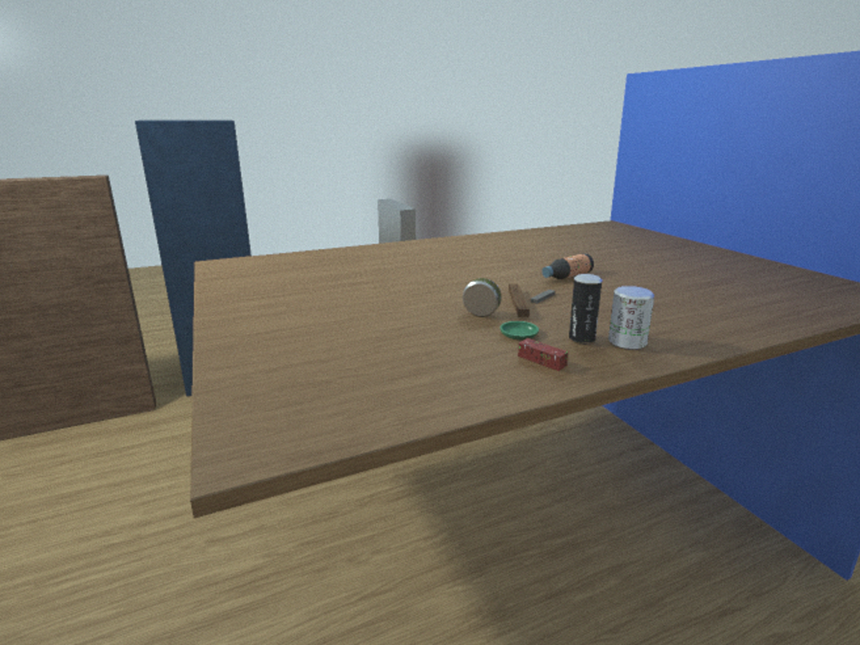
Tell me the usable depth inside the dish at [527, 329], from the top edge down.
1.1 centimeters

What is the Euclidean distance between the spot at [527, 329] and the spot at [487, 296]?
11.8 centimeters

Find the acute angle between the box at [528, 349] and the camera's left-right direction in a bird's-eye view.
44 deg

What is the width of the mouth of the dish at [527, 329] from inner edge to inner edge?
7.2 centimeters

